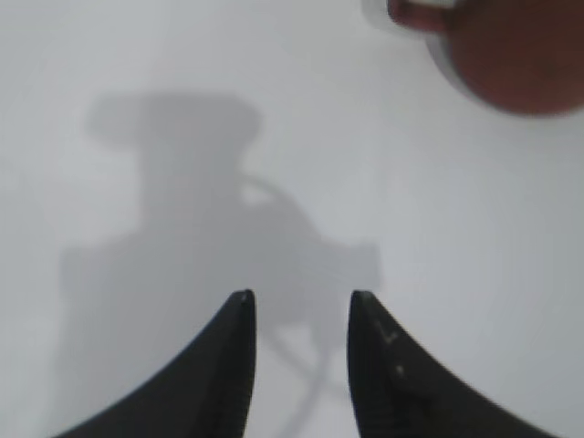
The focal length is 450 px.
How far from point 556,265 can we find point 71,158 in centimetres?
23.6

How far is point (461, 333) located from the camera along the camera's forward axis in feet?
0.667

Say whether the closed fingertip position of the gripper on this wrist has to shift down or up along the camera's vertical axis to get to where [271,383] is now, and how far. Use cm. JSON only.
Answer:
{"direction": "down", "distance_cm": 4.3}

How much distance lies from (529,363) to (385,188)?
10.0cm

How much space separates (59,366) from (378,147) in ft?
0.579

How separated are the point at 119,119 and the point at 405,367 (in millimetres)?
192

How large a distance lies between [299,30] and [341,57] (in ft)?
0.089

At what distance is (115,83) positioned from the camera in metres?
0.229

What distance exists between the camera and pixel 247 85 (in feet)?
0.760

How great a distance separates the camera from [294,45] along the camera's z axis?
239mm

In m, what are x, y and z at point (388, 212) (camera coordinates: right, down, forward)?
(0.046, 0.004, 0.216)

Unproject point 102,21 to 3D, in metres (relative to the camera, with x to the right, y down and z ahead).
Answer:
(-0.100, -0.096, 0.239)

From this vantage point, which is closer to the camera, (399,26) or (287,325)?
(287,325)

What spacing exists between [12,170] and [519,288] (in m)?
0.245

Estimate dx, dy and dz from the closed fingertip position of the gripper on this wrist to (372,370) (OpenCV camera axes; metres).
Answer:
(0.014, -0.001, -0.026)

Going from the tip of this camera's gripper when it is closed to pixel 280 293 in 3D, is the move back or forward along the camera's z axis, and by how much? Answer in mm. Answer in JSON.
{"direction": "forward", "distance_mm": 86}

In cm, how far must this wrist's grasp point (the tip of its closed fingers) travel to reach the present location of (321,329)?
8.6

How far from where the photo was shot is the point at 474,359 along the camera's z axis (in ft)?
0.659

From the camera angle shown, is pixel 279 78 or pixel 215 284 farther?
pixel 279 78

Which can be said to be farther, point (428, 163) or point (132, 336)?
point (428, 163)

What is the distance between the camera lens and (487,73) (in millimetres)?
212

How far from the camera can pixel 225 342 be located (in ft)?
0.291

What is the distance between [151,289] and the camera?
0.671 feet

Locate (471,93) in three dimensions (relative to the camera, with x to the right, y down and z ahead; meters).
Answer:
(0.093, -0.057, 0.234)

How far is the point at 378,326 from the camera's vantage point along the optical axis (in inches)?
3.80
